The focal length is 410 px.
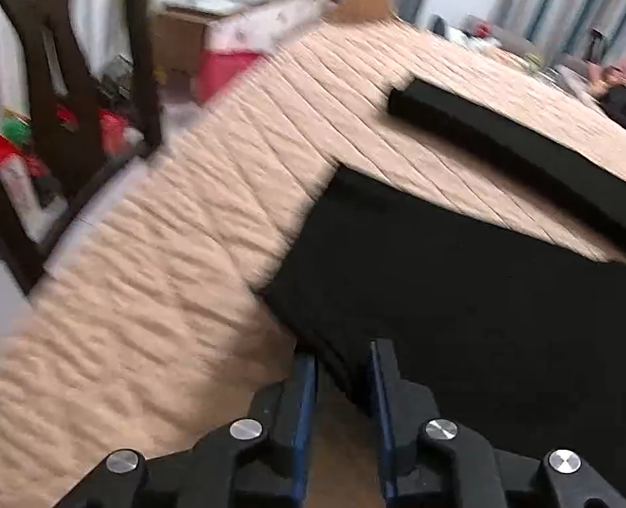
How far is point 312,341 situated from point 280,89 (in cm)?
25.7

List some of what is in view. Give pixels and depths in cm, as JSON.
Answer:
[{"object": "quilted table", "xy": [160, 292], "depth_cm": 17.3}]

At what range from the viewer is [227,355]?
159 mm

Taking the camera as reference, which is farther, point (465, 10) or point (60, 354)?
point (465, 10)

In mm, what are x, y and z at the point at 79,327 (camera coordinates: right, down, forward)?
(-98, 31, 150)

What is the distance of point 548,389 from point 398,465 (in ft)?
0.446

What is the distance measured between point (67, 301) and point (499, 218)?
0.272 meters

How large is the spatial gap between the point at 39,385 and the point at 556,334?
0.244 m

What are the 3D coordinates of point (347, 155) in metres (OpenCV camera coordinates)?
(0.024, -0.070, 0.284)

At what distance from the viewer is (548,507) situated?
53 mm

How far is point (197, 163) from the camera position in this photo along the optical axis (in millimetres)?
238

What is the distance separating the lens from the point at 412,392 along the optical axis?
91 millimetres

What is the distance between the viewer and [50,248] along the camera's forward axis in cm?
33.5

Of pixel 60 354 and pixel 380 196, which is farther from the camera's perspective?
pixel 380 196

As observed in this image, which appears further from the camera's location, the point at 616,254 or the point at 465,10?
the point at 465,10

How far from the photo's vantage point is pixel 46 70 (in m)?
0.386

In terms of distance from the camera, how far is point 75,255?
0.571ft

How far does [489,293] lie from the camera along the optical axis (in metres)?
0.201
